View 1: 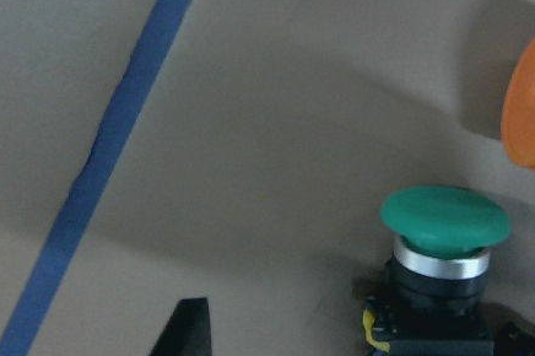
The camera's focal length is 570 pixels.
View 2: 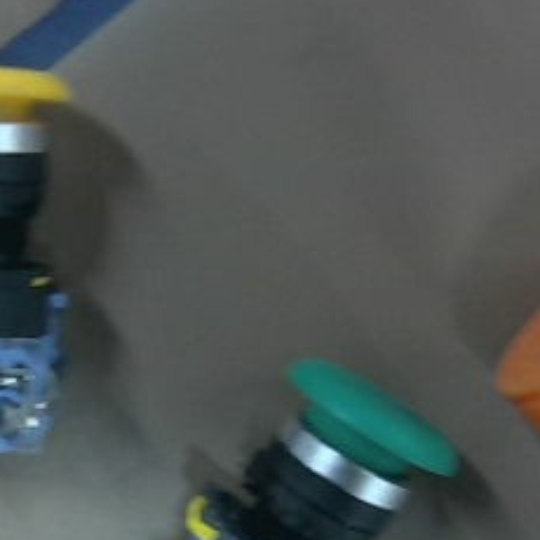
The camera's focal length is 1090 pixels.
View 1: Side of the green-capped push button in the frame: right.
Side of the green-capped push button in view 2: right.
